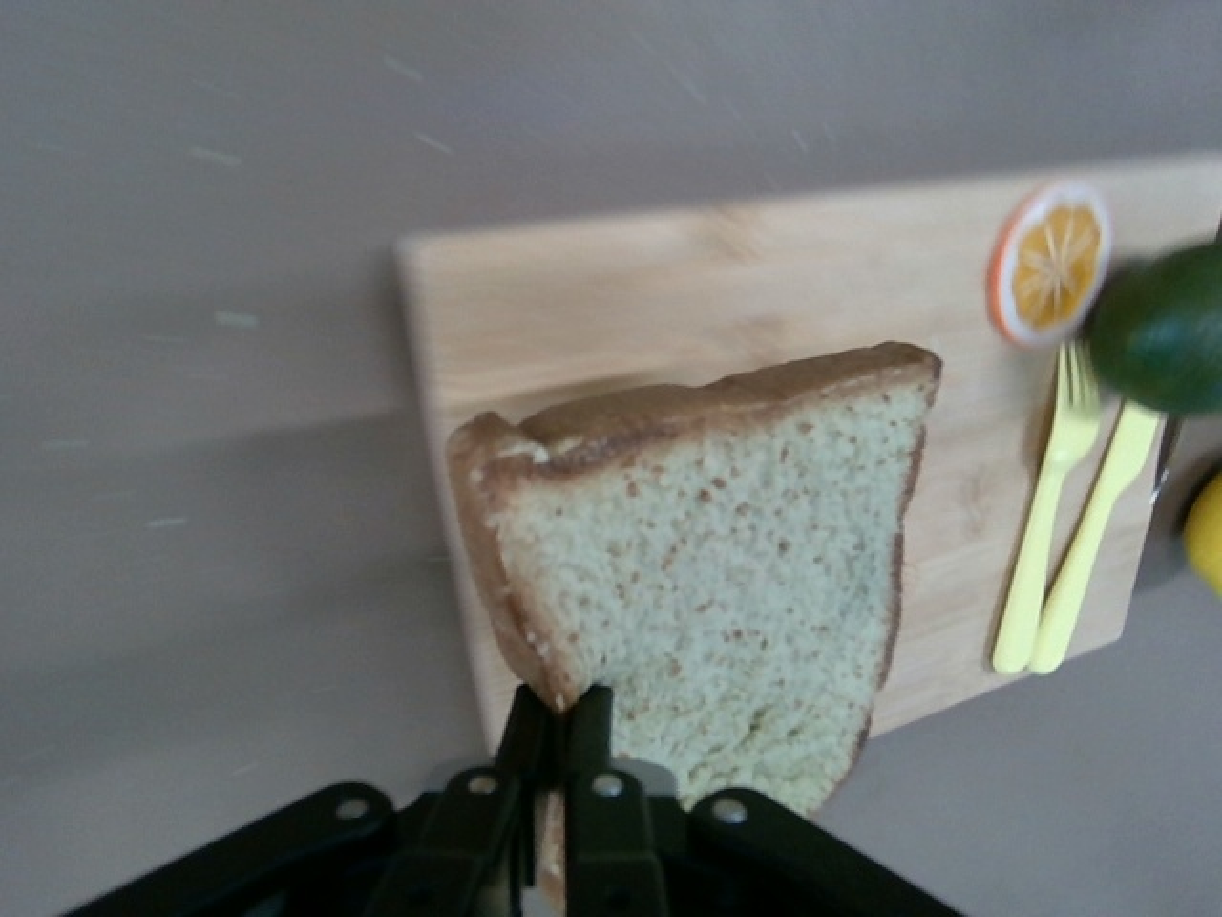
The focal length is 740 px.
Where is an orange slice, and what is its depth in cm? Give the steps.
Pixel: (1054, 243)
Edges: (1021, 345), (1076, 182)
Apparent size = sqrt((1076 - 1021)**2 + (345 - 182)**2) = 172 px
Real size ~ 6.1 cm
Distance = focal length * real size / apparent size = 740 * 6.1 / 172 = 26.2 cm
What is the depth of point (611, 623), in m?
0.152
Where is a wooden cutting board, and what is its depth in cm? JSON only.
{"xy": [527, 316], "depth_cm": 21.6}
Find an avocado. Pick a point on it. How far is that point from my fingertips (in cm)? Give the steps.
Where the fingertips would meet: pixel (567, 730), depth ~ 16.4 cm
Avocado: pixel (1156, 319), depth ~ 25.9 cm
Ahead = object depth - fingertip depth = 25.9 - 16.4 = 9.5 cm
Right of the fingertips ~ 20.2 cm
Down from the fingertips ~ -11.0 cm
Straight-line distance = sqrt(ahead**2 + right**2 + down**2) = sqrt(9.5**2 + 20.2**2 + (-11.0)**2) = 24.9 cm
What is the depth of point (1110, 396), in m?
0.316
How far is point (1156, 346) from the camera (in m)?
0.261
